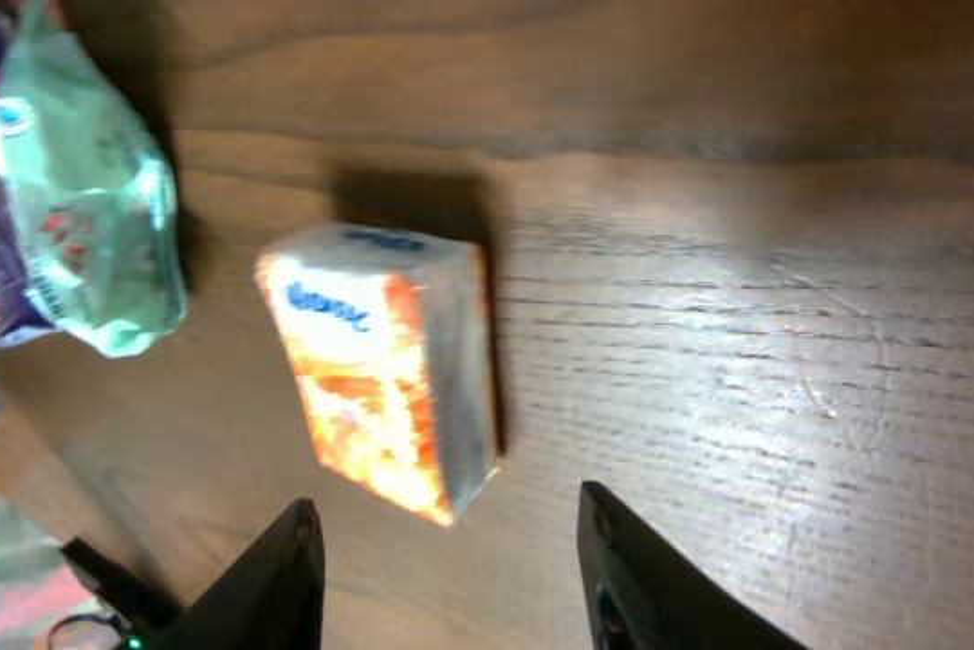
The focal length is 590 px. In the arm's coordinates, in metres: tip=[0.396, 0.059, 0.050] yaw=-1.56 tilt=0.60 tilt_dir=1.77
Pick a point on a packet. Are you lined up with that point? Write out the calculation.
Packet: pixel (385, 390)
Where the gripper would land if it went straight down: (582, 356)
Gap right in the picture ~ -0.035 m
Gap up in the picture ~ -0.006 m
Picture right, in the arm's axes = (cos(yaw), sin(yaw)) = (cos(-1.56), sin(-1.56)) = (0.011, -1.000)
Picture up, in the arm's axes = (-sin(yaw), cos(yaw)) = (1.000, 0.011)
Move = gap right * picture right + gap up * picture up = -0.035 * (0.011, -1.000) + (-0.006) * (1.000, 0.011) = (-0.006, 0.035) m
New position = tip + move = (0.396, 0.059) + (-0.006, 0.035) = (0.390, 0.094) m
Distance to move = sqrt((-0.006)**2 + 0.035**2) = 0.036 m
Lined up (within 0.02 m)? 0.036 >= 0.02, so no
